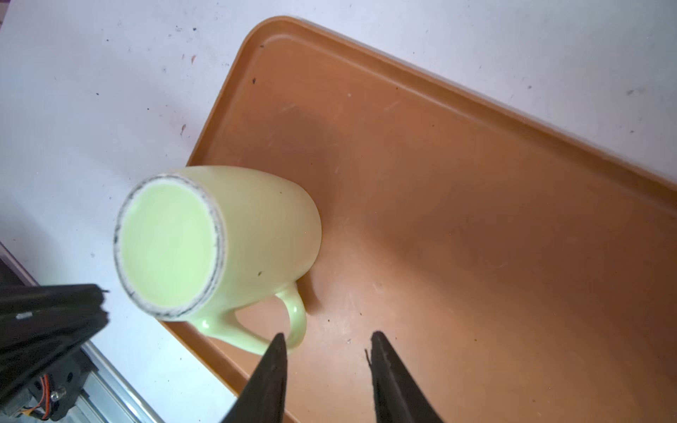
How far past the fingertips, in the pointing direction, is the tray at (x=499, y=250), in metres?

0.072

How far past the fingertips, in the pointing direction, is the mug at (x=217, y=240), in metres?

0.021

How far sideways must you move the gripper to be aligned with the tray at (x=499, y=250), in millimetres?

right by 117

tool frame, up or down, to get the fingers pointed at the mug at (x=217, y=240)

up

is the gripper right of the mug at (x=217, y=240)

yep

